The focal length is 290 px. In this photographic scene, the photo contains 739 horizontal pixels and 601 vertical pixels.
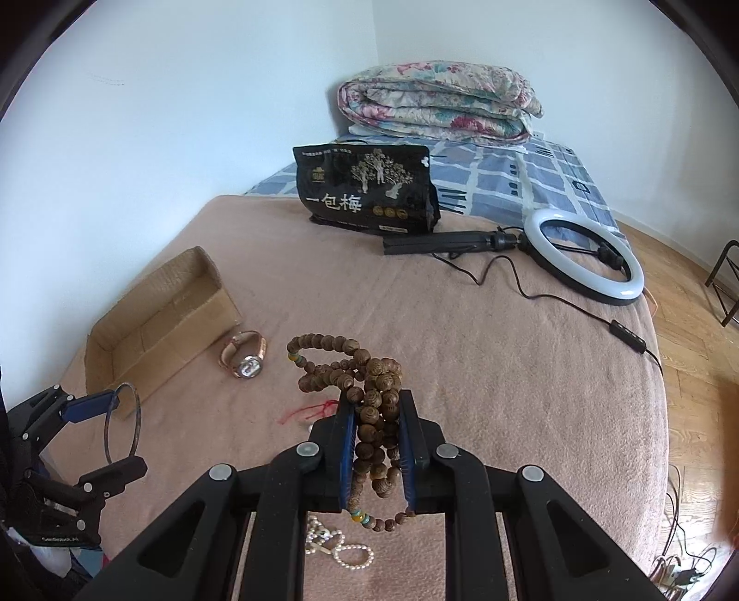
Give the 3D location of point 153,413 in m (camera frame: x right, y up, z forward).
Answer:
(-0.282, -0.119, 0.271)

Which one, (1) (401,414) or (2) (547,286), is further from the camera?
(2) (547,286)

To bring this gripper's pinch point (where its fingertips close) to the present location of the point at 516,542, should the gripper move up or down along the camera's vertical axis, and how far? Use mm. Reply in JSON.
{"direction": "down", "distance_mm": 19}

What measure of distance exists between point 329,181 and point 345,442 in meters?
0.431

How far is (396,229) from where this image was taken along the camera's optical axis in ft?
1.395

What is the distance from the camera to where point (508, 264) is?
15.09 inches

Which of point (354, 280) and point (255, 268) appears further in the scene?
point (255, 268)

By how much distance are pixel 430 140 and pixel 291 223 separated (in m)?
0.692

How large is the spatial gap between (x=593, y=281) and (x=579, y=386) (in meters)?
0.166

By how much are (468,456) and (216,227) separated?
2.116ft

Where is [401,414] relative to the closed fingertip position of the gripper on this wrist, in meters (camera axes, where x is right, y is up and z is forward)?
(0.010, 0.002, -0.028)

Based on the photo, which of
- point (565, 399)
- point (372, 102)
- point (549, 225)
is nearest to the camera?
point (565, 399)

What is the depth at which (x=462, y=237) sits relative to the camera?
39.0 cm

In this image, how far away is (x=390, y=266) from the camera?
39.8 cm

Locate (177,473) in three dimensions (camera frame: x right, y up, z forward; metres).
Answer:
(-0.213, -0.166, 0.223)

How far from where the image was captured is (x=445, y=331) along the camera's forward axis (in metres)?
0.318

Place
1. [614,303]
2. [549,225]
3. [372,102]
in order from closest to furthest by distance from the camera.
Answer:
[614,303]
[549,225]
[372,102]

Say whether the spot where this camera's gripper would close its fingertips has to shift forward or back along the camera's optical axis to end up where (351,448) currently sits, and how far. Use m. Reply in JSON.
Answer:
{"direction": "back", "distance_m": 0.042}

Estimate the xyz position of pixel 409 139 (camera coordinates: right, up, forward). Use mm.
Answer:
(135, 657, 872)

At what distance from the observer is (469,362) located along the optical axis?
28.9 cm

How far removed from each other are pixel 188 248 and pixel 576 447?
28.63 inches

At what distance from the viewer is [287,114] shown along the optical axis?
28.66 inches

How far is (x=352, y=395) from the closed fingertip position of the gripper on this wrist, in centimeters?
2.9

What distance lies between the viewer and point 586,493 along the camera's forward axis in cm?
17.5

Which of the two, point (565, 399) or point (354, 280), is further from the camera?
point (354, 280)

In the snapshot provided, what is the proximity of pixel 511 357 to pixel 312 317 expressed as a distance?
0.791 ft

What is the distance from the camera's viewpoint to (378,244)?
0.434 meters
